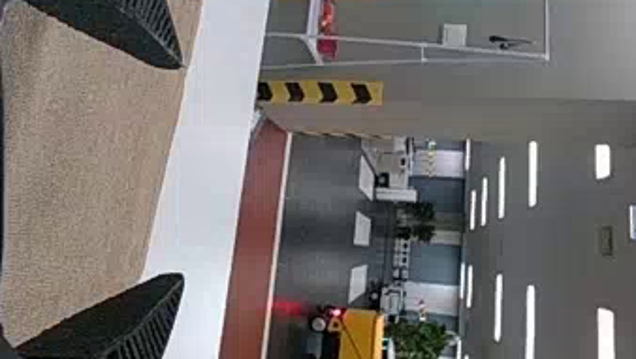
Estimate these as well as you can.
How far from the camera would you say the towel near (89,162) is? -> Roughly 29.4 centimeters.
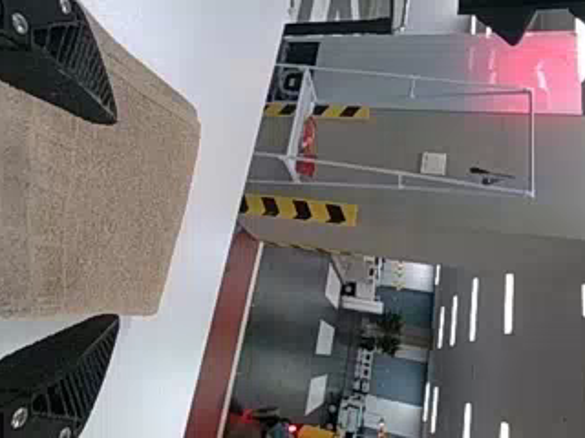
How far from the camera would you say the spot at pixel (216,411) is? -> Roughly 273.3 centimeters.
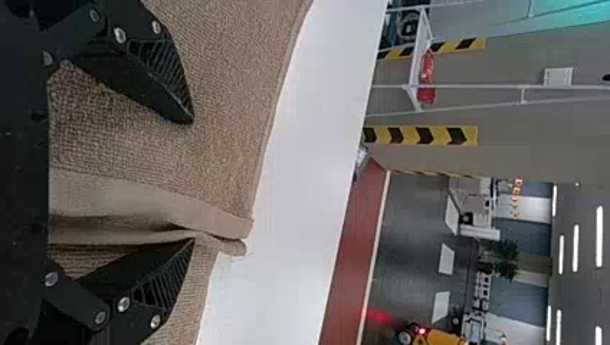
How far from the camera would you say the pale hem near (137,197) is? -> Roughly 15.1 centimeters.
